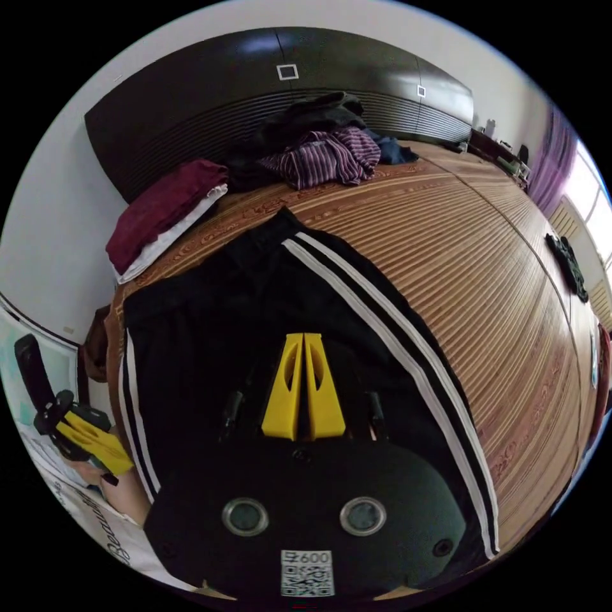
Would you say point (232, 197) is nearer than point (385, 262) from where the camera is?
No

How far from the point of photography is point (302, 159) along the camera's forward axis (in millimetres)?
363

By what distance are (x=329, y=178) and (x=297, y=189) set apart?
91 millimetres

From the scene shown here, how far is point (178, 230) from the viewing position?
349 millimetres

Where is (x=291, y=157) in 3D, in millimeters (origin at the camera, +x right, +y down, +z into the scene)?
(-27, -421, 374)

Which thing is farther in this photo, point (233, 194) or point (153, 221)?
point (233, 194)

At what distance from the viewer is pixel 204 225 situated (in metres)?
0.401

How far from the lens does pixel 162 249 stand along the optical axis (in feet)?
1.124

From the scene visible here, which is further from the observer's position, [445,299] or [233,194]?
[233,194]

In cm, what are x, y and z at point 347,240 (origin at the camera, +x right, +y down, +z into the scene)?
(9.0, -14.6, 33.1)

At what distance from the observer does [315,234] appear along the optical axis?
1.089ft

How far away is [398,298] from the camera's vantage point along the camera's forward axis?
27.0 centimetres

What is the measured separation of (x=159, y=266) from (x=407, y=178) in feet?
2.511

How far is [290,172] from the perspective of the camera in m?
0.394

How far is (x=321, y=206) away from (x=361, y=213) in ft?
0.310

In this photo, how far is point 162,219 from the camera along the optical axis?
0.320 metres

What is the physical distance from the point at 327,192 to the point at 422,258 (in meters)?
0.280

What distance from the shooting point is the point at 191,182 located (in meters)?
0.327

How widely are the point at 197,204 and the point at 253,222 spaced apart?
5.89 inches

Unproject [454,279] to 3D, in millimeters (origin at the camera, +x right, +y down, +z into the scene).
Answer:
(304, -70, 279)

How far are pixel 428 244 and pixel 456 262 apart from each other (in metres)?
0.076
